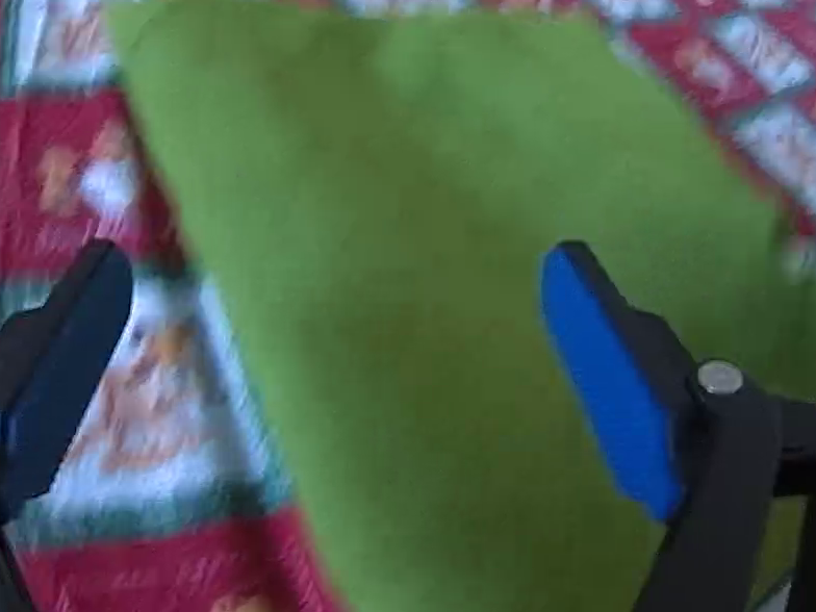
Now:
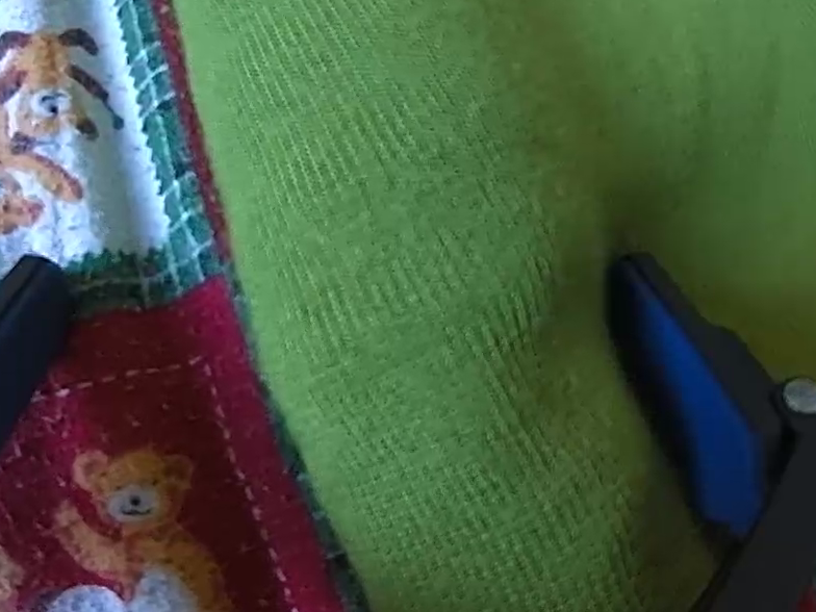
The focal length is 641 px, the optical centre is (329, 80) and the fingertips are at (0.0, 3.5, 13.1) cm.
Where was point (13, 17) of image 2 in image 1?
[143, 311]
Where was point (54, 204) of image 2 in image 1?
[184, 452]
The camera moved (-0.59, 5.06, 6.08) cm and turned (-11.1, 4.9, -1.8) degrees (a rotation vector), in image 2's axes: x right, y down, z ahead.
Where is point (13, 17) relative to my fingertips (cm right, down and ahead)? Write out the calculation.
In image 1: (143, 311)
Lens distortion: too large to triangulate
Depth ≈ 13.7 cm
Right of the camera ≈ -7.4 cm
Down from the camera ≈ -1.5 cm
From the fingertips = (right, down, depth) − fingertips = (-7.4, -1.5, 13.7) − (0.0, 3.5, 13.1) = (-7.4, -5.0, 0.6) cm
Between the fingers? no
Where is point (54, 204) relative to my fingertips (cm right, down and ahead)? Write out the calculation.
In image 1: (184, 452)
Lens distortion: too large to triangulate
Depth ≈ 11.2 cm
Right of the camera ≈ -5.2 cm
Down from the camera ≈ 2.4 cm
From the fingertips = (right, down, depth) − fingertips = (-5.2, 2.4, 11.2) − (0.0, 3.5, 13.1) = (-5.2, -1.1, -1.9) cm
Between the fingers? no
